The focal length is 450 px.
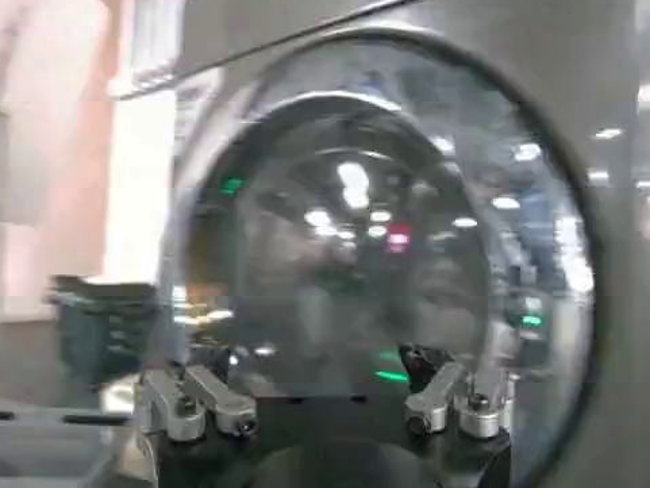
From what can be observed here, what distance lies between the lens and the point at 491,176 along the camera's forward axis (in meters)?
0.426

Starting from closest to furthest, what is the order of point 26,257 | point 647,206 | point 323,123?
point 647,206
point 323,123
point 26,257

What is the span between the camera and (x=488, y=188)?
0.427 meters

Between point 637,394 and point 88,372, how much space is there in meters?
1.760

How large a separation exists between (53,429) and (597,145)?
1.029 m

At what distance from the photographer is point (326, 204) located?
57.6 centimetres

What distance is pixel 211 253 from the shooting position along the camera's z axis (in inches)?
25.35

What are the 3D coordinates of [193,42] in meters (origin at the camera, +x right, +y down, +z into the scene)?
(-0.206, -0.315, 0.690)

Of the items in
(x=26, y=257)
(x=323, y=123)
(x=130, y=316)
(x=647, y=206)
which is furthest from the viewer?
(x=26, y=257)

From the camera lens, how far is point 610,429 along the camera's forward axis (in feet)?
1.318

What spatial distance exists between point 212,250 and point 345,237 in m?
0.206

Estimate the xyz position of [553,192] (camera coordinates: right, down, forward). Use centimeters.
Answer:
(20.0, -4.5, 40.5)

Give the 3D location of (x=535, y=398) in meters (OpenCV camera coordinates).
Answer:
(0.191, 0.140, 0.415)

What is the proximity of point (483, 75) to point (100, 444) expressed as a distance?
0.923 metres

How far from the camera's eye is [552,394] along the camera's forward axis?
40.8 cm

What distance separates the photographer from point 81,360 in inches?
65.87

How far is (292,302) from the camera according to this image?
0.611 m

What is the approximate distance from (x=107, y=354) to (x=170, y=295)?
1.233m

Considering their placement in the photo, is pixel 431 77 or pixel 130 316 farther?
pixel 130 316

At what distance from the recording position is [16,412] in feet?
2.841

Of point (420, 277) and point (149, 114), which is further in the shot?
point (149, 114)

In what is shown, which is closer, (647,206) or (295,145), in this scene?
(647,206)

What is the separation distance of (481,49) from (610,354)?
304 mm
